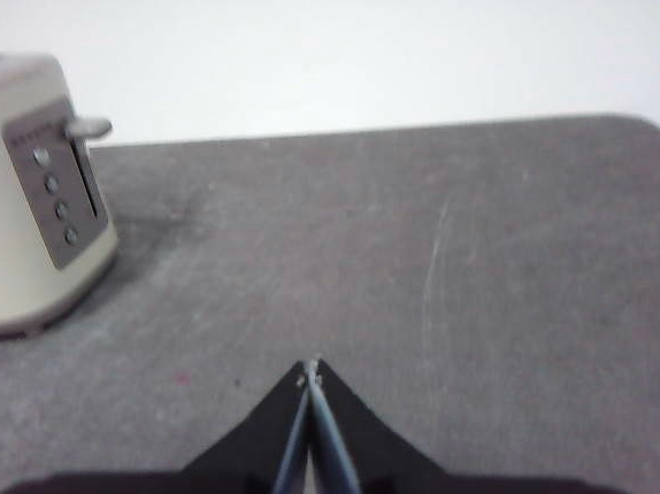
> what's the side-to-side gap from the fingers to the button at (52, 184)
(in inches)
7.2 in to the left
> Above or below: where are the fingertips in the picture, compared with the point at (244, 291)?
below
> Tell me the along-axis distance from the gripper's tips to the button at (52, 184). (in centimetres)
26.3 cm
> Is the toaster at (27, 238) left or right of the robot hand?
left
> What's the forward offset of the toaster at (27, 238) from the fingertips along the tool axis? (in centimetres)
23.3 cm
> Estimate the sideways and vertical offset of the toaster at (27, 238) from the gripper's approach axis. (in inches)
7.6 in to the left, 1.3 in down
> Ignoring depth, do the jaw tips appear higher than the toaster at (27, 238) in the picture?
no
